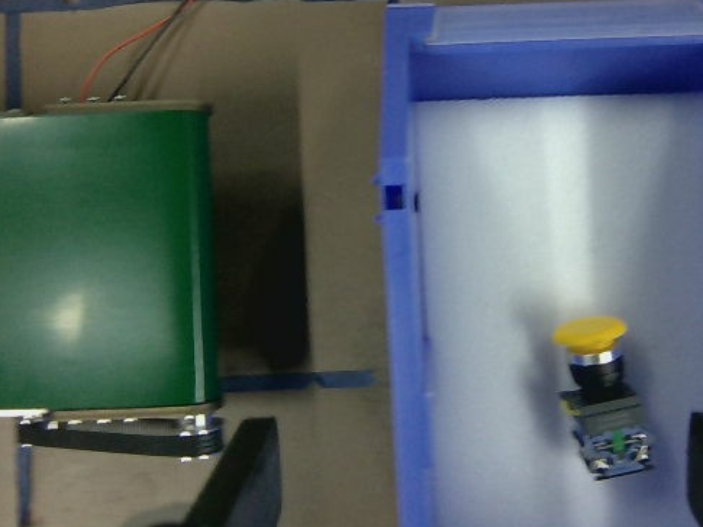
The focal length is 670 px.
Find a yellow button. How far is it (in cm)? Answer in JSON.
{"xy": [590, 335], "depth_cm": 35.5}
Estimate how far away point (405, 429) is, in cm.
27.3
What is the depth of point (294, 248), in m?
0.41
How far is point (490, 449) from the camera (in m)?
0.38
